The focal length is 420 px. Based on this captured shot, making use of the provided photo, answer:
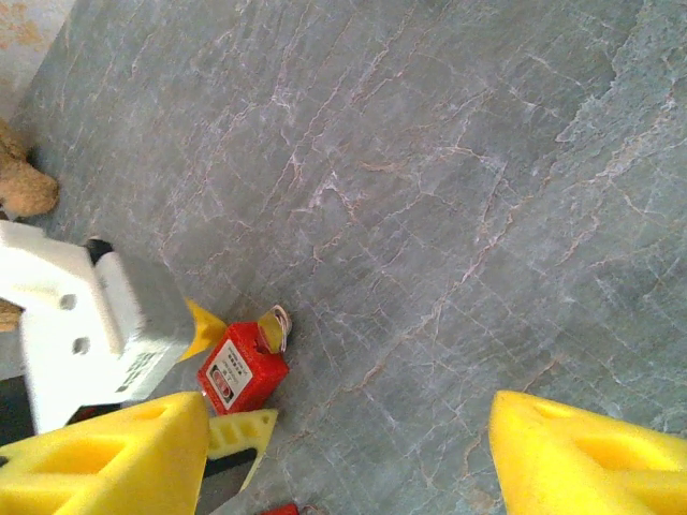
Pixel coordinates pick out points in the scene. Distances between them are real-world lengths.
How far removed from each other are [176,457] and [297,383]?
0.514 feet

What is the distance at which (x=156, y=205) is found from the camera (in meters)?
0.321

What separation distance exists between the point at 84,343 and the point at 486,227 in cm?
15.8

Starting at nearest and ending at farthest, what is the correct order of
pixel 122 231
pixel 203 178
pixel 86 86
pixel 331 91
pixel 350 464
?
pixel 350 464, pixel 331 91, pixel 203 178, pixel 122 231, pixel 86 86

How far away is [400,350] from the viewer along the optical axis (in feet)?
0.648

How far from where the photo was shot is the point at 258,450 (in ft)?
0.660

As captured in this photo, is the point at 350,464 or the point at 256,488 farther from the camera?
the point at 256,488

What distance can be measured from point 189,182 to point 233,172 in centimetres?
4.6

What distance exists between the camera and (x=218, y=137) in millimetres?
284

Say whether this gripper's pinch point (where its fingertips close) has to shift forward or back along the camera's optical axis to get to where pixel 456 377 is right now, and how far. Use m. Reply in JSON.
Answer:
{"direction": "forward", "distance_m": 0.088}

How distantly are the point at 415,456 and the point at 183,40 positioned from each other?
32.5 cm

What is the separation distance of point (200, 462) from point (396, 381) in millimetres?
122

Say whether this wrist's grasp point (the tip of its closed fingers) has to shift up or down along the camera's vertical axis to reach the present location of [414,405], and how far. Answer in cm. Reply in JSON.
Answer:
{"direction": "down", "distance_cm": 3.4}

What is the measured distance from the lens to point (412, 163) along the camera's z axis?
20.1cm

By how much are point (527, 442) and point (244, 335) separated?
0.183 metres

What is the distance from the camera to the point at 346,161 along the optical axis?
22.3 cm

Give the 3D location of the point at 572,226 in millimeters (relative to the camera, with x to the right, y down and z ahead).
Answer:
(87, -10, 161)

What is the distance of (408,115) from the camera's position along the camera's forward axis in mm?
204

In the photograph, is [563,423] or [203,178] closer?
[563,423]

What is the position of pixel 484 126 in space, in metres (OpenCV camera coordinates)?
(0.060, -0.056, 0.183)

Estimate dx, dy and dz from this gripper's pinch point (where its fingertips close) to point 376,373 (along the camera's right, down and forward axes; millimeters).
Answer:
(13, 23, 111)

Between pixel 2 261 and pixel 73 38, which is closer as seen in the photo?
pixel 2 261

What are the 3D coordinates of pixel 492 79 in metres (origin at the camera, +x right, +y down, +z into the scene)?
(0.063, -0.076, 0.182)

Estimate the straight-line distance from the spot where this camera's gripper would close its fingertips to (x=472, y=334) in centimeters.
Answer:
10.1

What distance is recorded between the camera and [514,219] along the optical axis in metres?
0.173

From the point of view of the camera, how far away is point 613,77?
156 millimetres

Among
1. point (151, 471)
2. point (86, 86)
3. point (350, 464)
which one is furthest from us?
point (86, 86)
